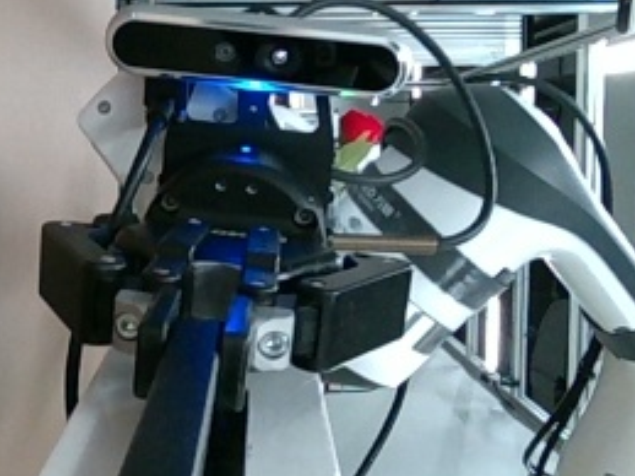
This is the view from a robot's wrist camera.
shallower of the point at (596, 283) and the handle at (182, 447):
The handle at (182, 447).
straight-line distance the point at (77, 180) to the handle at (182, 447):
93.9cm.
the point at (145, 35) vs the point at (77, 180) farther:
The point at (77, 180).
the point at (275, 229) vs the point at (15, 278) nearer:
The point at (275, 229).
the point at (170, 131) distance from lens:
33.0cm.
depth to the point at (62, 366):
95.4cm.
